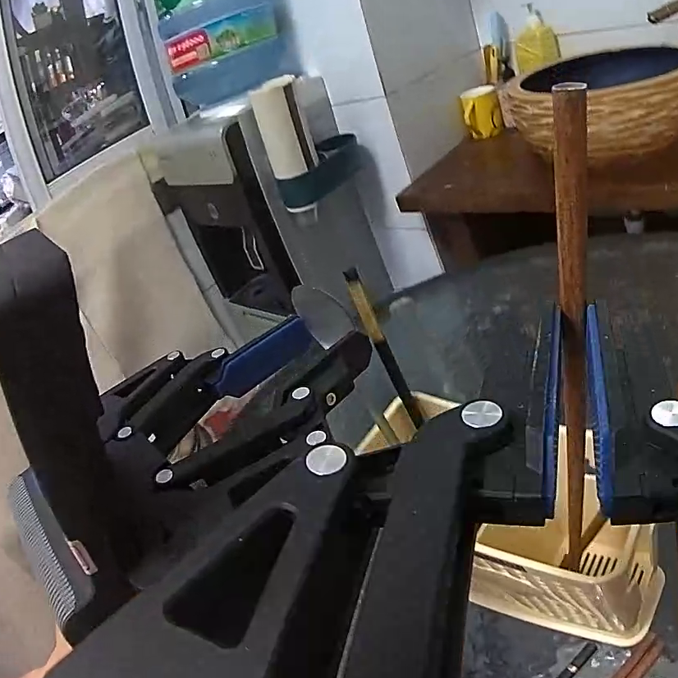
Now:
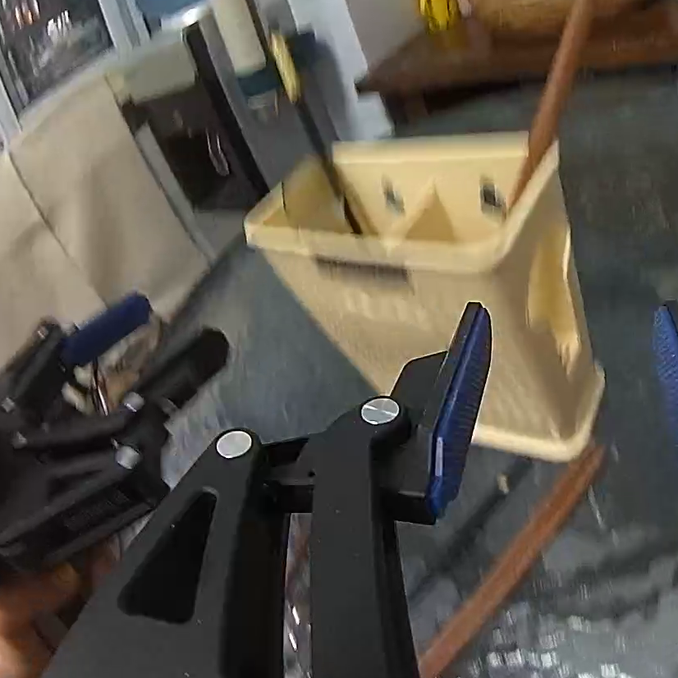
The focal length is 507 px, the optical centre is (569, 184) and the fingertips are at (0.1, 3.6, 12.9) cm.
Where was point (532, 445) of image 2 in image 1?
[597, 635]
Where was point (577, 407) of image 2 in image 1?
[642, 611]
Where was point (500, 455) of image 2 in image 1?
[568, 641]
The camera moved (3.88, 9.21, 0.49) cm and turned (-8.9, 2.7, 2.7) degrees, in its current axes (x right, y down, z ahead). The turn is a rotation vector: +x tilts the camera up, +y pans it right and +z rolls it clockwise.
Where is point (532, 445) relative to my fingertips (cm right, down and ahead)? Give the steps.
Same point in image 1: (597, 635)
Lens distortion: too large to triangulate
Depth by eye ≈ 25.2 cm
Right of the camera ≈ -2.0 cm
Down from the camera ≈ 14.4 cm
From the fingertips = (right, down, depth) - fingertips = (-2.0, 14.4, 25.2) - (0.1, 3.6, 12.9) = (-2.1, 10.8, 12.3) cm
Would the fingertips close on that exact spot? no
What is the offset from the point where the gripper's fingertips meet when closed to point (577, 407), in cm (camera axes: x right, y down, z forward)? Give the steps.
Same point in image 1: (642, 611)
Lens distortion: too large to triangulate
Depth by eye ≈ 24.7 cm
Right of the camera ≈ 0.4 cm
Down from the camera ≈ 11.7 cm
From the fingertips = (right, down, depth) - fingertips = (0.4, 11.7, 24.7) - (0.1, 3.6, 12.9) = (0.3, 8.1, 11.8) cm
Would the fingertips close on that exact spot? no
